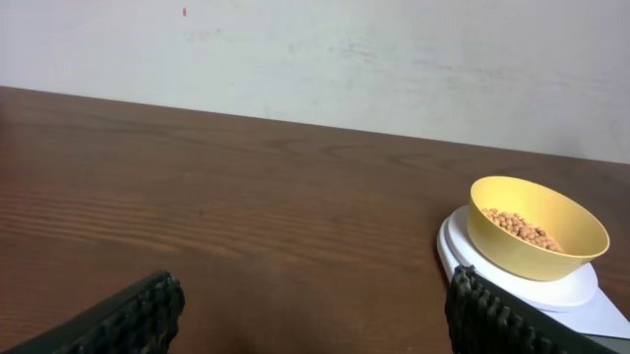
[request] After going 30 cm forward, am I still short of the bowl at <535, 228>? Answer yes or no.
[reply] no
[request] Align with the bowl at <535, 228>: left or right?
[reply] right
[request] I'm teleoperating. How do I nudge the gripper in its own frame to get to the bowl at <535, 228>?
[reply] 23.4 cm to the right, 12.6 cm down and 21.2 cm forward
